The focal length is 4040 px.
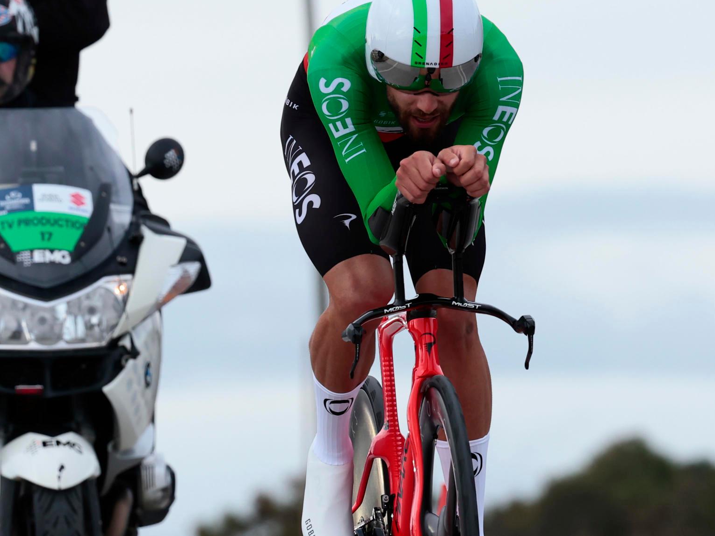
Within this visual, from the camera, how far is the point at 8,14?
56.9 ft

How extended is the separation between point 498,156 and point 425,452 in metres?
1.14

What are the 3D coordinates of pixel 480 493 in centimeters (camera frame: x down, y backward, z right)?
(61, -1086, 33)

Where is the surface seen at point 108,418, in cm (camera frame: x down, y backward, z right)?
(61, -1632, -101)

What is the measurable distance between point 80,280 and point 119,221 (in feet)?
2.57

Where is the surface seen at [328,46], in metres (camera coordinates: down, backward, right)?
(-0.64, -11.70, -0.08)

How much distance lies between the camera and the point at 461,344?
11.6 m

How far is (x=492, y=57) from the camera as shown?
11674 mm

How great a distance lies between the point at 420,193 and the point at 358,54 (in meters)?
1.20

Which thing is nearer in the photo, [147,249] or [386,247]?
[386,247]

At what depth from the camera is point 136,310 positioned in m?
16.2

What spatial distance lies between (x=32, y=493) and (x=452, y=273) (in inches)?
155

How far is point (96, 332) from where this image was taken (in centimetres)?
1590

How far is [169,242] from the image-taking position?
16.9 meters

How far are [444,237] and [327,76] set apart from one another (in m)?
0.77

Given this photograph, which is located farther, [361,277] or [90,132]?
[90,132]

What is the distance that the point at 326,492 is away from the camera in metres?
12.3

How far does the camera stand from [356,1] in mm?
12211

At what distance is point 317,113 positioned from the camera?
12202mm

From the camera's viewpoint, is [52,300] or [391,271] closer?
[391,271]

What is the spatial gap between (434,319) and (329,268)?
3.08 feet
